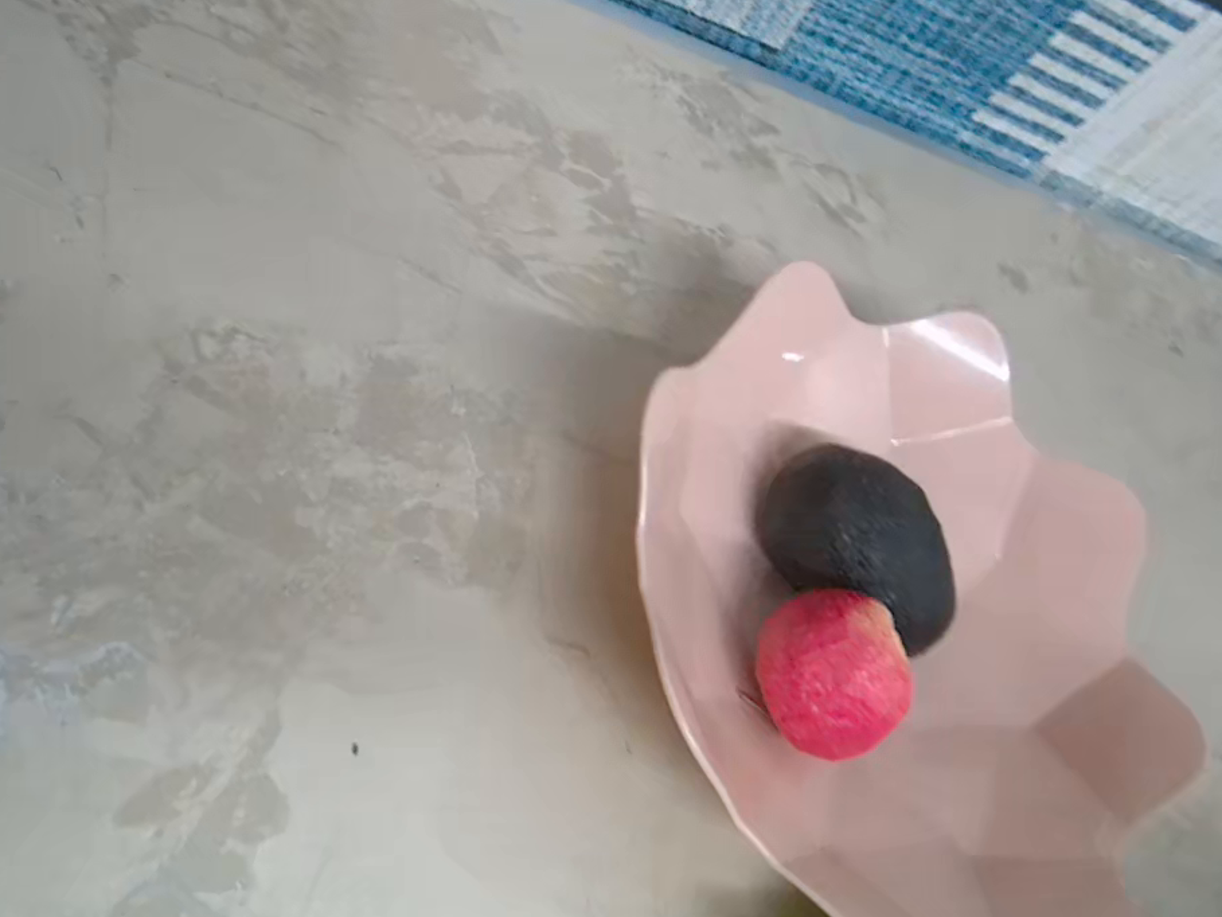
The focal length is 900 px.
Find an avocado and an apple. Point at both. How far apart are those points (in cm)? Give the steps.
Avocado: at (859, 541), depth ≈ 33.2 cm
Apple: at (830, 678), depth ≈ 30.8 cm
Gap in the image plane ≈ 4.8 cm
Depth gap = 33.2 - 30.8 = 2.4 cm
Straight-line distance = sqrt(gap in the image plane^2 + depth gap^2) = sqrt(4.8^2 + 2.4^2) = 5.4 cm
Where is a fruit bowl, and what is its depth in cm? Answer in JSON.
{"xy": [1065, 812], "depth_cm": 35.1}
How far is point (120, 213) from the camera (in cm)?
32.1
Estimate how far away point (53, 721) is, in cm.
25.8
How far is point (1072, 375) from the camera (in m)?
0.521
